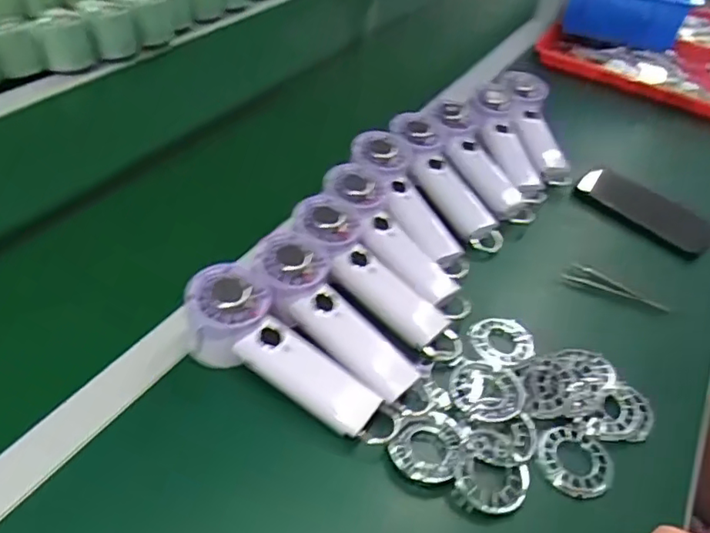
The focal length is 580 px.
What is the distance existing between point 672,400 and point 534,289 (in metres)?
0.17

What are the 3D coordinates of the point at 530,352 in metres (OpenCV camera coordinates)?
(0.164, 0.080, 0.539)

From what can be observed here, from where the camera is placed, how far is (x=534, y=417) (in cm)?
48.1

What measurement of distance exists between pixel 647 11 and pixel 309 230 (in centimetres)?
93.8

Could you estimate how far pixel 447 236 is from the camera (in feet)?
2.02

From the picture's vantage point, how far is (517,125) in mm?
811

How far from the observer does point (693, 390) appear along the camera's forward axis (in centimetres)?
54.2

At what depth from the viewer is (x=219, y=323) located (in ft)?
1.47

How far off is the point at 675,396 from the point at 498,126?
409 mm

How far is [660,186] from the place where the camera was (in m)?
1.20

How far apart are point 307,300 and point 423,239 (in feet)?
0.55

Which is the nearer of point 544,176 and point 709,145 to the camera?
point 544,176

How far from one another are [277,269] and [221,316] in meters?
0.07

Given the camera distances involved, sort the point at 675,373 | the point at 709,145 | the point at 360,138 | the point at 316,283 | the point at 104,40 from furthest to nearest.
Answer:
the point at 709,145 > the point at 104,40 > the point at 360,138 > the point at 675,373 > the point at 316,283

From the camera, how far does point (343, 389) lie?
1.504ft

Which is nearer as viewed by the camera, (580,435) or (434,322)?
(580,435)

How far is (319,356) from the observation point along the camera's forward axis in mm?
470

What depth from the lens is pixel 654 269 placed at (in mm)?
691

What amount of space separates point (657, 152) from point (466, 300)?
76.3 centimetres

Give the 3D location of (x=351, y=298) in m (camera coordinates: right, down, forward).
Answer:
(-0.003, 0.029, 0.525)

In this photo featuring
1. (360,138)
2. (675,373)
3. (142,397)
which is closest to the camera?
(142,397)

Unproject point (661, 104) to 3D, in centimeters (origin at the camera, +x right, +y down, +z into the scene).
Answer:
(53.6, -28.4, 101.5)
